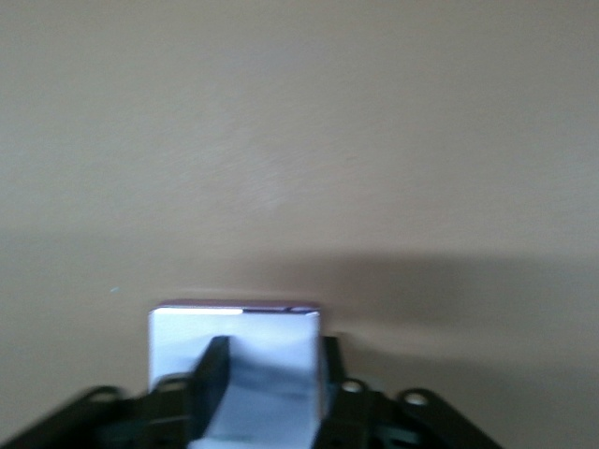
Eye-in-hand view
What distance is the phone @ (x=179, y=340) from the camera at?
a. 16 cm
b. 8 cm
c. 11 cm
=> a
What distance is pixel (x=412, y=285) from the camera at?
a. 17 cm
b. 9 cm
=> a
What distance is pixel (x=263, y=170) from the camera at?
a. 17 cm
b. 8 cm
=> a
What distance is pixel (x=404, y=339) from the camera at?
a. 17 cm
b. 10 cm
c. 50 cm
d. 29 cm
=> a
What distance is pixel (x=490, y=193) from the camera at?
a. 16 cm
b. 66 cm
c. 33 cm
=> a
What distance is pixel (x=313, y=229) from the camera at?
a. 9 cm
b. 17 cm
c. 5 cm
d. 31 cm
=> b
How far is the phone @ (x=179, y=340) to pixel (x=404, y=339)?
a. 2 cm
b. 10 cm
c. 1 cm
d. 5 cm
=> b
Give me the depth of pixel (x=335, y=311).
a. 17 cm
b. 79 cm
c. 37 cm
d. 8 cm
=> a
